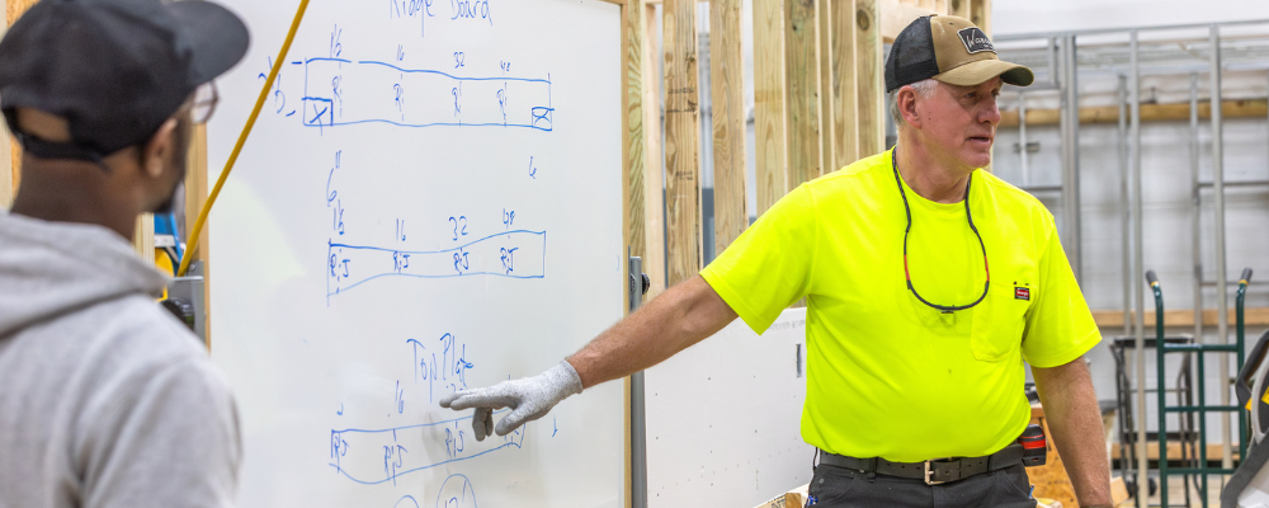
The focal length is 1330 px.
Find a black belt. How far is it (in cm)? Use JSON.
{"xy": [929, 466], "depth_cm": 249.0}
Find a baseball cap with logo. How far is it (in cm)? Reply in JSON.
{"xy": [948, 56], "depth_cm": 258.6}
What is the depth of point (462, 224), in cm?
236.2
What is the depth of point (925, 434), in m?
2.48
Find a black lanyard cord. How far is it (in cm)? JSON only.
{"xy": [910, 230], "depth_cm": 255.7}
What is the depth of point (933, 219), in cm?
257.6
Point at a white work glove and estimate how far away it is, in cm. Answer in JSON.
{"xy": [517, 399], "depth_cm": 232.5}
